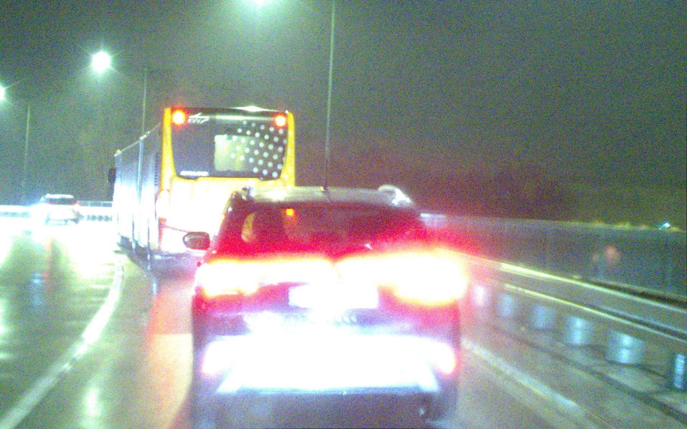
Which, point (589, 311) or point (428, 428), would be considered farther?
point (589, 311)

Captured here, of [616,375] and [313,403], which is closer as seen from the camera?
[313,403]

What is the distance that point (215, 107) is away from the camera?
2177 cm

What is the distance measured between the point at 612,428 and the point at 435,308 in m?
1.73

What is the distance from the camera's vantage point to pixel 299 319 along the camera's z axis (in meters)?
6.87

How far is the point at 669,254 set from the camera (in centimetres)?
1668

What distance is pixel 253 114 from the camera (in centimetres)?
2210

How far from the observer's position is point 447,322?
704cm

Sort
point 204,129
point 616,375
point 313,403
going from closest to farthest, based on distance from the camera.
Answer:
point 313,403, point 616,375, point 204,129

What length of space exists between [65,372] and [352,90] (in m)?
4.75

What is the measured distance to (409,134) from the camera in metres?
7.03

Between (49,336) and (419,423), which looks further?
(49,336)

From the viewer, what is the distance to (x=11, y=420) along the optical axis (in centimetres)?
824

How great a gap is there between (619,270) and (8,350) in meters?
9.70

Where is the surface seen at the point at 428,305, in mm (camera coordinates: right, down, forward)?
(497, 538, 6980)

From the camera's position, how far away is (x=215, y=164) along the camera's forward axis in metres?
22.0

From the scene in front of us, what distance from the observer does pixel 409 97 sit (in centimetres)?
690

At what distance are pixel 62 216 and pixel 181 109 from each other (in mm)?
36917

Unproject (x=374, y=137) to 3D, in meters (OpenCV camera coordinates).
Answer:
(0.19, -0.41, 6.99)

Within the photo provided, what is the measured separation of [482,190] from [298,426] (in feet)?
5.62

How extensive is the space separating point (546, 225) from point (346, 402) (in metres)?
15.9

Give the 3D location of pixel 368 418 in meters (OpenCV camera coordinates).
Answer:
(0.16, 1.16, 6.89)

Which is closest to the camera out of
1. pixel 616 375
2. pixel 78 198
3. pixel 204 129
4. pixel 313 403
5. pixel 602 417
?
pixel 313 403
